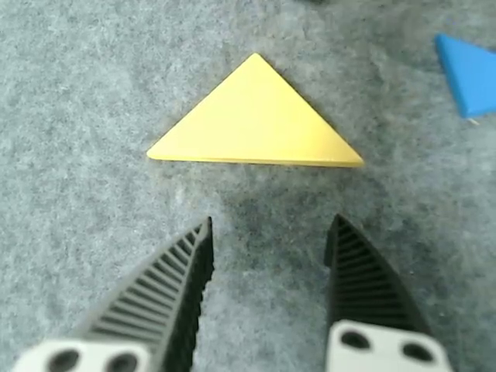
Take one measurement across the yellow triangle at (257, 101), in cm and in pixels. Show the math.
True size ≈ 4.4 cm
Edge pixels: (255, 163), (259, 54)
Size in pixels = √((259 − 255)² + (163 − 54)²) = 109 px
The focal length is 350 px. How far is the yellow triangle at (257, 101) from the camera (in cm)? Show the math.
Depth = focal length × true size / size in pixels = 350 × 4.4 / 109 = 14.1 cm
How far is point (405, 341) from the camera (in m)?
0.072
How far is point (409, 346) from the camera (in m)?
0.072
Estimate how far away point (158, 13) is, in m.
0.161
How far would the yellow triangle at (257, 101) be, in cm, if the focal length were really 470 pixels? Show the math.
Depth = focal length × true size / size in pixels = 470 × 4.4 / 109 = 19.0 cm
